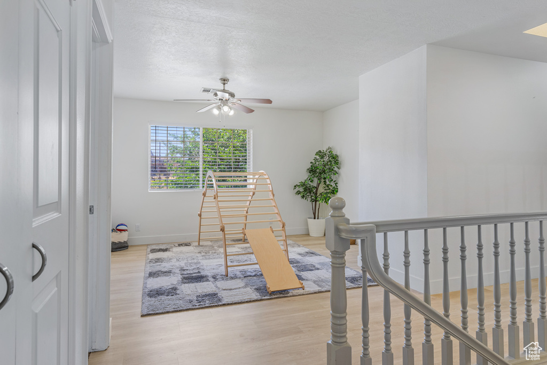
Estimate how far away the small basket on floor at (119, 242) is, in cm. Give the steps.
Edge pixels: (116, 230), (116, 251)
Real size ≈ 33.1 cm
Size in the image = 251 - 230 = 21 px
Focal length ≈ 340 px
Distance from the camera = focal length × real size / size in the image = 340 × 33.1 / 21 = 535.9 cm
